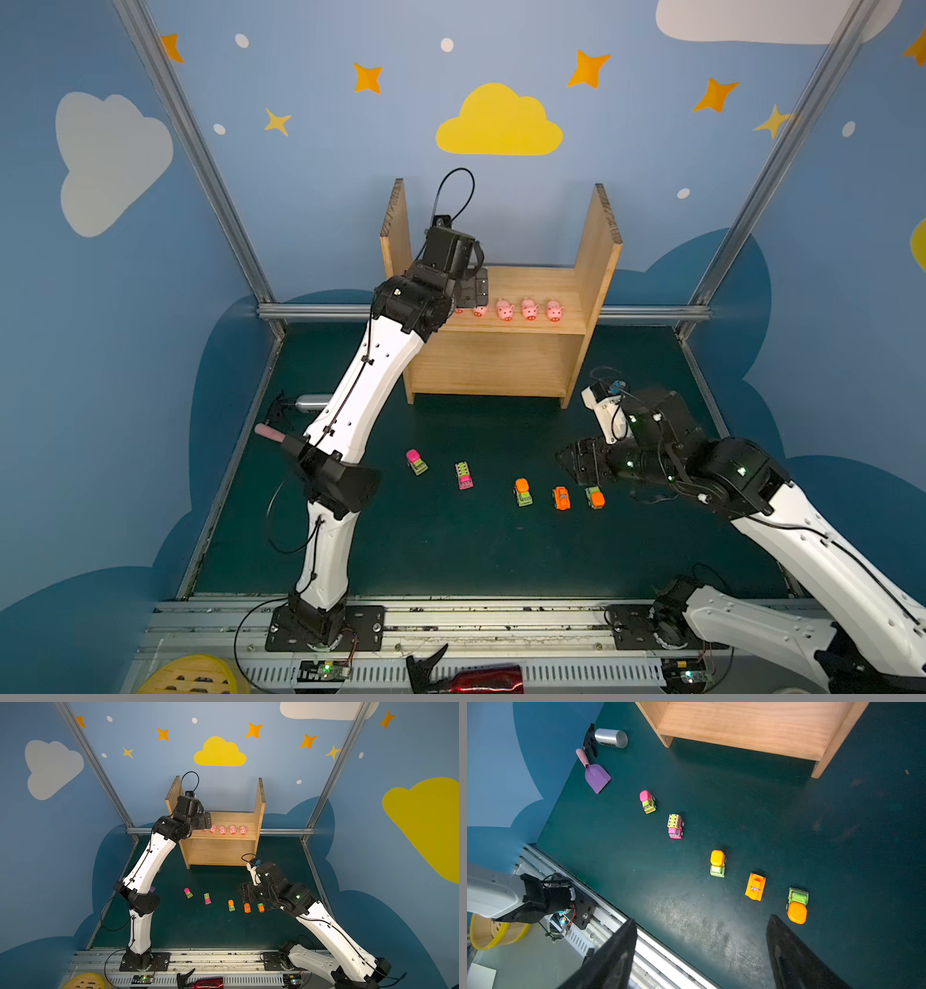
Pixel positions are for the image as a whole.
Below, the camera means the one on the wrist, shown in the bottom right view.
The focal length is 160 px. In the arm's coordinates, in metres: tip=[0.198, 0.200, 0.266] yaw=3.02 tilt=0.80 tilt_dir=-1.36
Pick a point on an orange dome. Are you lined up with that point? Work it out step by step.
Orange dome: at (797, 905)
Spot straight below the gripper: (736, 895)
Gap right in the picture ≈ 0.099 m
Gap up in the picture ≈ -0.012 m
Picture right, in the arm's axes = (cos(yaw), sin(yaw)) = (cos(3.02), sin(3.02)) = (-0.993, 0.121)
Picture up, in the arm's axes = (-sin(yaw), cos(yaw)) = (-0.121, -0.993)
Move = gap right × picture right + gap up × picture up = 0.099 × (-0.993, 0.121) + (-0.012) × (-0.121, -0.993) = (-0.097, 0.024) m
New position = tip + move = (0.198, 0.200) + (-0.097, 0.024) = (0.101, 0.224) m
Distance to move = √((-0.097)² + 0.024²) = 0.100 m
Lined up (within 0.02 m)? 0.100 ≥ 0.02, so no
